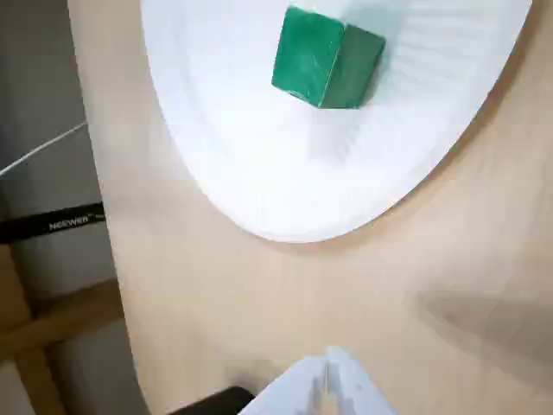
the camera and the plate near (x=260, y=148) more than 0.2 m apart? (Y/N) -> N.
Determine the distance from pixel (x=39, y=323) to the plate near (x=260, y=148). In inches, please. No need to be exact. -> Just about 28 in.
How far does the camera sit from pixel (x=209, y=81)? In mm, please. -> Approximately 152 mm.
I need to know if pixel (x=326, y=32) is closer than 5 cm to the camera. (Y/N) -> N.
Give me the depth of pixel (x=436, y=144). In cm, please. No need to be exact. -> It's about 9 cm away.
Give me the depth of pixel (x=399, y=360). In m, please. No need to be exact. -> 0.12 m or so.
